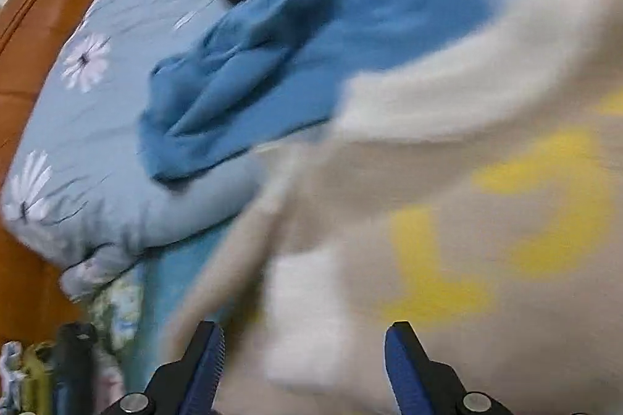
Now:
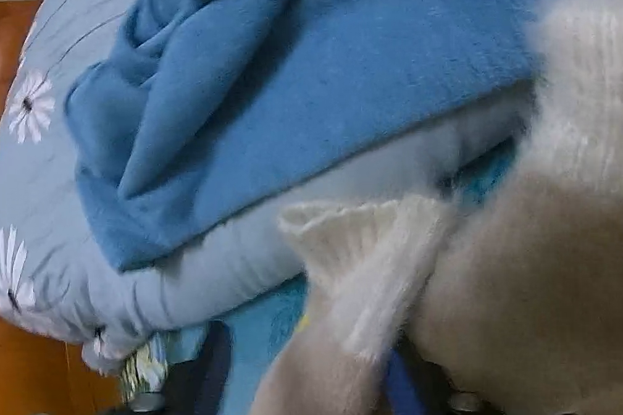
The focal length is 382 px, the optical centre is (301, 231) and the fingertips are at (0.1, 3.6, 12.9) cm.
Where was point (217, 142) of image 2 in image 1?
[234, 117]
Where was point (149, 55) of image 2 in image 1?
[211, 63]
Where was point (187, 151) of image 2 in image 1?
[217, 118]
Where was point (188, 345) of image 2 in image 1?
[167, 271]
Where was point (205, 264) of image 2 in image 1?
[205, 187]
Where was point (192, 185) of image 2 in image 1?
[213, 137]
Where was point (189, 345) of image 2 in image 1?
[169, 272]
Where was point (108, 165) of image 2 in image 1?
[170, 115]
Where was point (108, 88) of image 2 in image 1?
[185, 73]
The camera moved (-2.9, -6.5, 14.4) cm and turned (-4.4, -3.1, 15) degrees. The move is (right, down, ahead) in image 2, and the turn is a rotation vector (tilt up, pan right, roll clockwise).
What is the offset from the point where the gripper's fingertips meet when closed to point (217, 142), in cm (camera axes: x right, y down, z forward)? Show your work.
Match in image 1: (234, 117)
Lens distortion: too large to triangulate
Depth ~ 15.6 cm
Right of the camera ~ -3.6 cm
Down from the camera ~ -3.8 cm
From the fingertips = (right, down, depth) - fingertips = (-3.6, -3.8, 15.6) - (0.1, 3.6, 12.9) = (-3.7, -7.4, 2.7) cm
Between the fingers? no
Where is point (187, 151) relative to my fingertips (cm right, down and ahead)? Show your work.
Match in image 1: (217, 118)
Lens distortion: too large to triangulate
Depth ~ 16.5 cm
Right of the camera ~ -5.2 cm
Down from the camera ~ -3.6 cm
From the fingertips = (right, down, depth) - fingertips = (-5.2, -3.6, 16.5) - (0.1, 3.6, 12.9) = (-5.3, -7.2, 3.6) cm
Between the fingers? no
